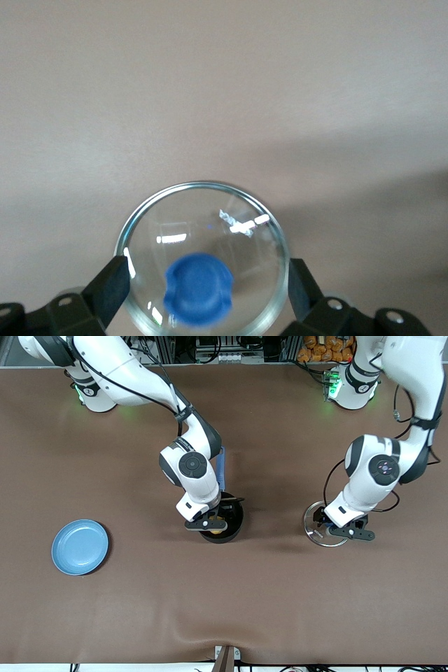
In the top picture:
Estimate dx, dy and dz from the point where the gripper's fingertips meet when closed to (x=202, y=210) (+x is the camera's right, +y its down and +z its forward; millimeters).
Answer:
(-14, -23, 104)

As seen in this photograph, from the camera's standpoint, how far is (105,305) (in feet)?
0.400

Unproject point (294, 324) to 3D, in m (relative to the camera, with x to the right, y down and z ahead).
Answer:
(0.022, 0.049, 0.086)

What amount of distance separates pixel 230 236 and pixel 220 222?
0.017 meters

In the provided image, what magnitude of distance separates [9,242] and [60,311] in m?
0.236

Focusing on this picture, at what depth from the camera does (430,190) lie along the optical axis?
0.267m

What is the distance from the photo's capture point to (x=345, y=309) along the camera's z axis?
101 mm

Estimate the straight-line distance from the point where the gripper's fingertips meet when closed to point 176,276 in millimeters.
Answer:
70

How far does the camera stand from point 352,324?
0.099 metres

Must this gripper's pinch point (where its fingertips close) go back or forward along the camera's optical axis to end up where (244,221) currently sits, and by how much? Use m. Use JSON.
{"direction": "forward", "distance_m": 0.104}

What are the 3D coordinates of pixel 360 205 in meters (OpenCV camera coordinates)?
(0.134, 0.034, 0.268)

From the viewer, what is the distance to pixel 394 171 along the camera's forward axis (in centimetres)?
26.7

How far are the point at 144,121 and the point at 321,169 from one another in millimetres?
180

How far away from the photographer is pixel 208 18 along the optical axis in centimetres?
26.1

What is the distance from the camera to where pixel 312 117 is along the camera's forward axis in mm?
265

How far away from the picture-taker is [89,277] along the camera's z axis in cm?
27.2

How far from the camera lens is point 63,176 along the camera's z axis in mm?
268

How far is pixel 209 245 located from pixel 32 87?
0.233 meters

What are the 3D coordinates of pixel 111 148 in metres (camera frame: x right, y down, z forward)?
(-0.114, -0.022, 0.267)

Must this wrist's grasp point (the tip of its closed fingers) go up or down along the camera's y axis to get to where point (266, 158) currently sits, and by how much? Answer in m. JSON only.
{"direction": "up", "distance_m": 0.074}

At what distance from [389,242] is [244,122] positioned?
0.187m

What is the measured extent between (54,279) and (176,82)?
0.762ft
